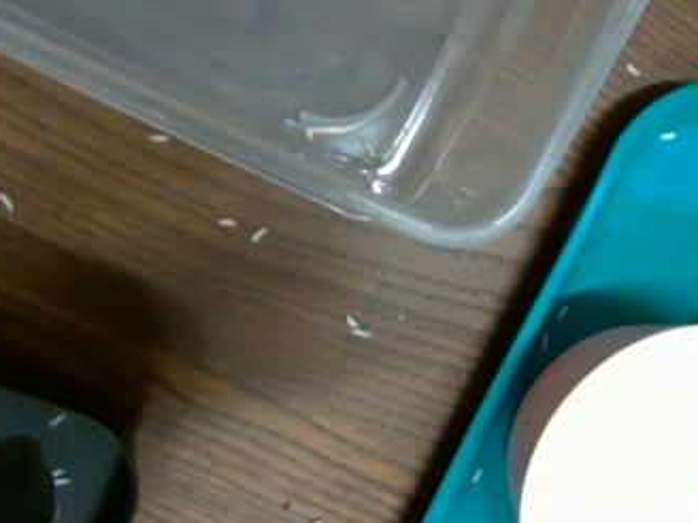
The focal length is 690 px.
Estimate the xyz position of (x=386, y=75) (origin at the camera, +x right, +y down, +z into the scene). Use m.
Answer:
(0.013, -0.064, 0.235)

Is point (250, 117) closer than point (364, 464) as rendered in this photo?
Yes

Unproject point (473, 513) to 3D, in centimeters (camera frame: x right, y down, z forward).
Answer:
(4.8, 9.6, 26.6)

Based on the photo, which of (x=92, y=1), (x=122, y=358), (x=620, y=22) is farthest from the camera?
(x=122, y=358)

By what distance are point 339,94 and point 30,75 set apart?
0.326 ft

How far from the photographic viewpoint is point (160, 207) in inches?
9.27

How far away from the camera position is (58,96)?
22.6 centimetres

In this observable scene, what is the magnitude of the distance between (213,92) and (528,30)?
4.45 inches

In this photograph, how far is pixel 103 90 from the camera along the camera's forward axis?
225 millimetres

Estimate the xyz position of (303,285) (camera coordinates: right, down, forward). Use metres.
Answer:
(-0.016, 0.008, 0.246)

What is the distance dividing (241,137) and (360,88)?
44 mm

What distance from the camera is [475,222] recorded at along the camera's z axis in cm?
14.4

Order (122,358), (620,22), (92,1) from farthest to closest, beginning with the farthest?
(122,358), (92,1), (620,22)

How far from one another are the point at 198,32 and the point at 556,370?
167 millimetres

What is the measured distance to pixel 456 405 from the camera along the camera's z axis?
26.1 centimetres

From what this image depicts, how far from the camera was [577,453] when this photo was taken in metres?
0.25

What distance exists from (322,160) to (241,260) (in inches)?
1.75

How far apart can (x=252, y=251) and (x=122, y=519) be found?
0.10 metres

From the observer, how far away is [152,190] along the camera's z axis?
9.22 inches

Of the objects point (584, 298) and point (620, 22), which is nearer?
point (620, 22)

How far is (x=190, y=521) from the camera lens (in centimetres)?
25.4

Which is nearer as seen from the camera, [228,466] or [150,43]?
[150,43]

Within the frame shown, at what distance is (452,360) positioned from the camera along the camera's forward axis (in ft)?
0.85
